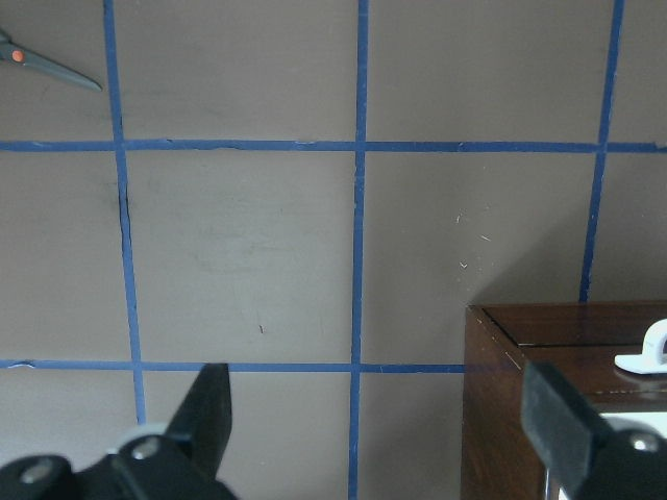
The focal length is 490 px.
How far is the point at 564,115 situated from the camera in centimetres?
46.9

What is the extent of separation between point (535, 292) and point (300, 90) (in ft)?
1.025

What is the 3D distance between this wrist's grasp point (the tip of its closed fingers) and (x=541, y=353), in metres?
0.268

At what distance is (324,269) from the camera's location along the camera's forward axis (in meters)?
0.500

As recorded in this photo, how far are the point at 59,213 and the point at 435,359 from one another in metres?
0.414

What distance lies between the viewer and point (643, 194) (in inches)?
19.09

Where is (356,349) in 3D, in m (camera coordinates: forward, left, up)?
(0.518, -0.016, -0.107)

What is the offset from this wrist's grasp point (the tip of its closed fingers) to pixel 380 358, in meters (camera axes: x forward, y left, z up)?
(0.361, -0.030, -0.079)

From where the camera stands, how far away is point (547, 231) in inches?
19.39

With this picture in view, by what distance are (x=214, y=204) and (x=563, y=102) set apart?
354 millimetres

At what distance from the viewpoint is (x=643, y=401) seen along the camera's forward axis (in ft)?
1.004

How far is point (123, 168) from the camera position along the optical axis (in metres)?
0.479

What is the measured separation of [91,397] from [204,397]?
490 mm

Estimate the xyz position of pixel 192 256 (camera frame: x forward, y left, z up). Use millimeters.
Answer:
(498, 153, -8)

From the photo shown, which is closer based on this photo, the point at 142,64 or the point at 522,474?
the point at 522,474

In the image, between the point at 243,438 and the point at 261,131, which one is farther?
the point at 243,438

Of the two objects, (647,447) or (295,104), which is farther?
(295,104)

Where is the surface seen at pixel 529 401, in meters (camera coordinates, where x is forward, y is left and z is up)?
(0.138, -0.053, -0.043)

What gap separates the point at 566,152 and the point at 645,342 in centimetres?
20.5

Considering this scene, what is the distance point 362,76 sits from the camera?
0.462 meters

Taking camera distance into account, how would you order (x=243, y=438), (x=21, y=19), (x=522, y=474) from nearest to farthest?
(x=522, y=474) < (x=21, y=19) < (x=243, y=438)

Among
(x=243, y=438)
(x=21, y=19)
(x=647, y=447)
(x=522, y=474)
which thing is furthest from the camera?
(x=243, y=438)

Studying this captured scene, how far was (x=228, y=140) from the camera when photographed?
0.473 meters

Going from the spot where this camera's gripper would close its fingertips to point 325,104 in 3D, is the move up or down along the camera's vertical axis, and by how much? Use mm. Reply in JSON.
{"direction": "up", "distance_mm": 177}

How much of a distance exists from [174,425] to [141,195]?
0.419 metres

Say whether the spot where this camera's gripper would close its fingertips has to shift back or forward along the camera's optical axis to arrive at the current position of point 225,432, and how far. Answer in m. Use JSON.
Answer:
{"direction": "back", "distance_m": 0.022}

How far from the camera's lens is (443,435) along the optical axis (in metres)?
0.538
